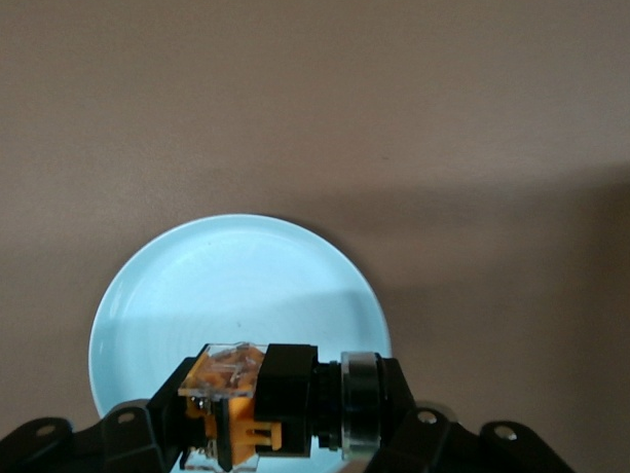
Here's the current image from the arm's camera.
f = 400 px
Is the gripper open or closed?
It's hard to tell, because the gripper's fingertips can't be made out clearly.

How far is the light blue plate at pixel (239, 285) from the spot at pixel (260, 403)? [m] Reply in plain English.
It's about 0.139 metres.

Is the spot at pixel (440, 147) at less than 0.1 metres from the camera?
no

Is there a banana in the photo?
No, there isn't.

Camera-to-spot at pixel (260, 403) range? [m] Reply in plain English.
Close to 0.121 metres.

Along the viewing direction, how far away is the light blue plate at pixel (239, 285)? [m] Reply in plain English.
It's 0.254 metres away.

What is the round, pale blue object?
A plate.

